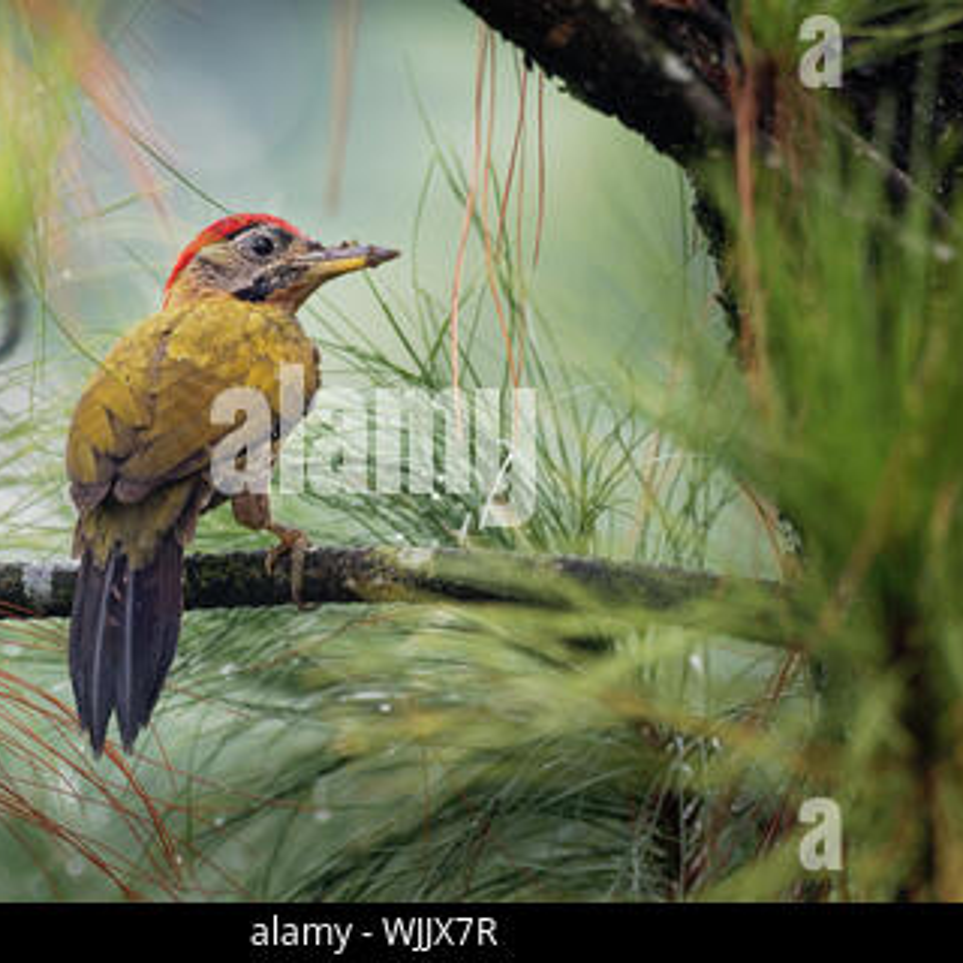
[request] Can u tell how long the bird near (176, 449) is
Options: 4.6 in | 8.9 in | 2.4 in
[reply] 8.9 in
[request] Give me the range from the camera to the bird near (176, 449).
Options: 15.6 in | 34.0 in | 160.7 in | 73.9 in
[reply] 34.0 in
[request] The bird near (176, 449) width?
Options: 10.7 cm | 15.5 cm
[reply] 10.7 cm
